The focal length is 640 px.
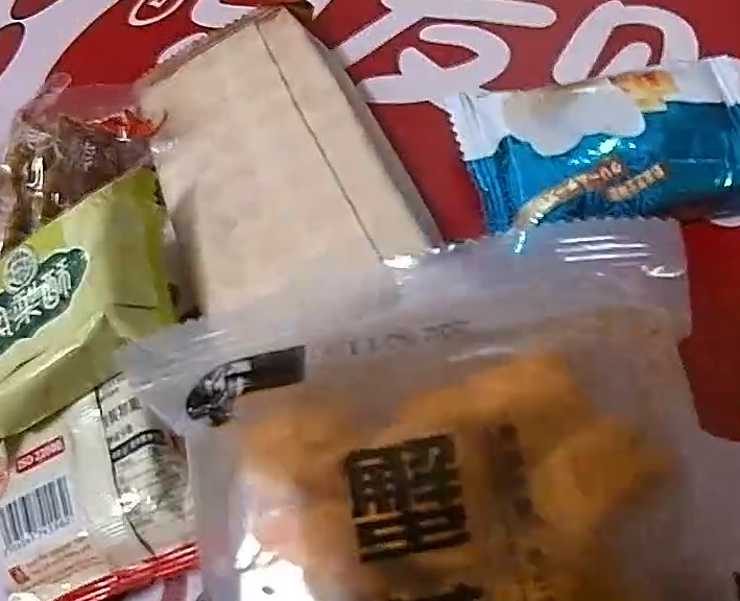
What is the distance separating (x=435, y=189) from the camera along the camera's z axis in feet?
0.522

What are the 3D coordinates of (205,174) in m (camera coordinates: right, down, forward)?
(-0.042, -0.033, 0.158)

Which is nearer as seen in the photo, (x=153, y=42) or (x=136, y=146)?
(x=136, y=146)

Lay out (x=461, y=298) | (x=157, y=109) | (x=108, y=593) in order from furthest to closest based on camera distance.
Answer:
(x=157, y=109) > (x=108, y=593) > (x=461, y=298)

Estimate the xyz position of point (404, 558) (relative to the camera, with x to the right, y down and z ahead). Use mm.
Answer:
(4, 34, 80)

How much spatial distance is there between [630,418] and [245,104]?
5.06 inches

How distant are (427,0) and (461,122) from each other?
0.068 m

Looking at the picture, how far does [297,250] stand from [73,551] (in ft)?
0.277

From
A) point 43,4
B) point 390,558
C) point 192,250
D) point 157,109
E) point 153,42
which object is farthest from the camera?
point 43,4

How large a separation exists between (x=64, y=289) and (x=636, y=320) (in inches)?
4.47

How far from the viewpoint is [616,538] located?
7.8 centimetres

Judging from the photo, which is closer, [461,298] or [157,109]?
[461,298]

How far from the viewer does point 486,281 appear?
10.4cm

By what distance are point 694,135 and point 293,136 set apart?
9.6cm

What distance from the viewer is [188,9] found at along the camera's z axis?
0.723ft

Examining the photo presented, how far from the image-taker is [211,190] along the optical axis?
15.5 centimetres

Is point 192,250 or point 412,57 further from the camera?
point 412,57

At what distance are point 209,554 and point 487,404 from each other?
0.049 m

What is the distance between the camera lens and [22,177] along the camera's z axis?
15.0 centimetres

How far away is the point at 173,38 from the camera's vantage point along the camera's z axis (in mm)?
214

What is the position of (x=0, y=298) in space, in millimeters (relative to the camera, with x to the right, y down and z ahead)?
(-87, -4, 132)

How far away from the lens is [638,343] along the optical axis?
0.092m

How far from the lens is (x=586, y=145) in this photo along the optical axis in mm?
134
